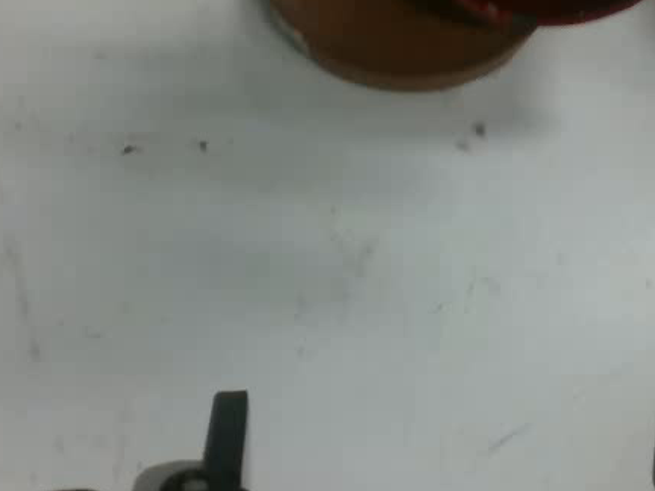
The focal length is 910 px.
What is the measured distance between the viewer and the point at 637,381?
39.7cm

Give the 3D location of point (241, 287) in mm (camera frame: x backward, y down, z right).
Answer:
(-413, 19, -39)

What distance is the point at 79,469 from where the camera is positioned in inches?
15.14

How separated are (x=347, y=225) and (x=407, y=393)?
0.269 ft

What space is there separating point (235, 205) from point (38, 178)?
9.5 centimetres

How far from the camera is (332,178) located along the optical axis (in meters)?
0.43

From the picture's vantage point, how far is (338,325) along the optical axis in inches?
16.00

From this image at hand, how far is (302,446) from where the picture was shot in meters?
0.39

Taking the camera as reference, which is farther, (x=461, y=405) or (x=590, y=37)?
(x=590, y=37)

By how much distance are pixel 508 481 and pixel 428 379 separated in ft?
0.17

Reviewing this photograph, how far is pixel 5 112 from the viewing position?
44.4 cm

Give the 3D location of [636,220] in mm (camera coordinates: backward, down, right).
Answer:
(-424, -11, 140)

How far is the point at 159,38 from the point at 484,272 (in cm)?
19.7

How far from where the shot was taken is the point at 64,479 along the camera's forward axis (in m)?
0.38

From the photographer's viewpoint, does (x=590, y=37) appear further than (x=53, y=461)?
Yes

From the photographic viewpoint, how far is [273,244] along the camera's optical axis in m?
0.42

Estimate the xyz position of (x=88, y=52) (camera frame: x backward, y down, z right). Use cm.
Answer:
(-45.5, -9.6, -11.9)

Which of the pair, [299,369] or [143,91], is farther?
[143,91]

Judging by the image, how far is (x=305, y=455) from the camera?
0.39 meters

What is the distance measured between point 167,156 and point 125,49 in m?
0.06

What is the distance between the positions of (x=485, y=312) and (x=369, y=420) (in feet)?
0.23
